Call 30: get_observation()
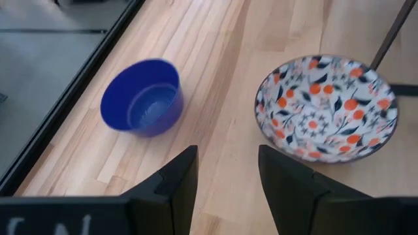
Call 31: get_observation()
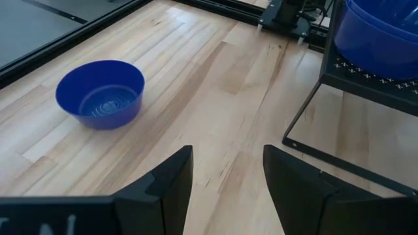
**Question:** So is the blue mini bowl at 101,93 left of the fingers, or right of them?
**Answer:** Left.

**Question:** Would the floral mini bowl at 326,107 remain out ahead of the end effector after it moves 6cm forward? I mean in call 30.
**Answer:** Yep.

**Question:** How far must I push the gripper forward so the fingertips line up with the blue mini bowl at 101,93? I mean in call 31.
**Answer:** 24.8cm.

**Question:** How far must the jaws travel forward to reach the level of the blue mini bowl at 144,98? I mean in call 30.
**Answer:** 23.3cm.

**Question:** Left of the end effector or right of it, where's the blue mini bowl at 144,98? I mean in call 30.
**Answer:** Left.

